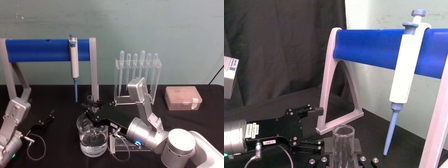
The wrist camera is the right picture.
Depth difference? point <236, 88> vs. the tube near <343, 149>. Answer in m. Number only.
0.511
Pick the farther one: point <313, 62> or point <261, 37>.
point <313, 62>
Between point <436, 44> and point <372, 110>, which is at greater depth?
point <372, 110>
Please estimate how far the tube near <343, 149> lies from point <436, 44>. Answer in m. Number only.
0.211
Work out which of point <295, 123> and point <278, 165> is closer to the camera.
point <295, 123>
